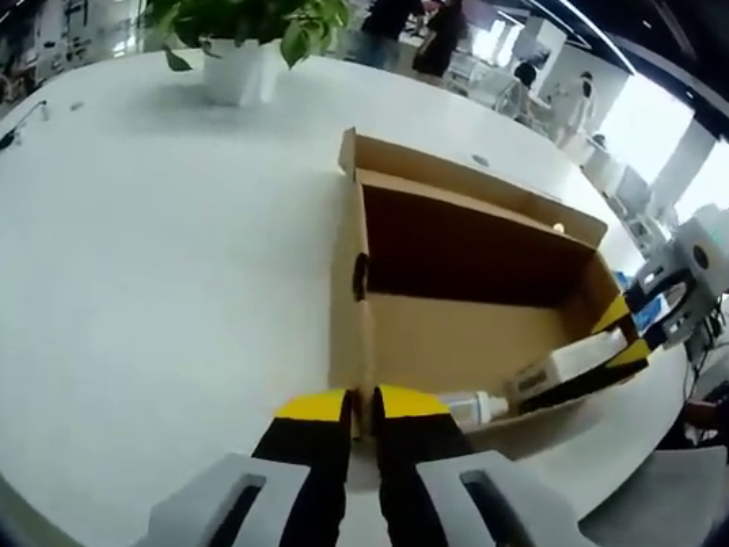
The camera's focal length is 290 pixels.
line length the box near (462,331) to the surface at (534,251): 106 mm
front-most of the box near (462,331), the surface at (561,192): the box near (462,331)
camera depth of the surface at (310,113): 441 mm
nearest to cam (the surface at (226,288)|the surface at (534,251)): the surface at (226,288)
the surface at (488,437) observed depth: 189 mm
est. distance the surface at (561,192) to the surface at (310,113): 623 mm
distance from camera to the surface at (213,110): 382 mm
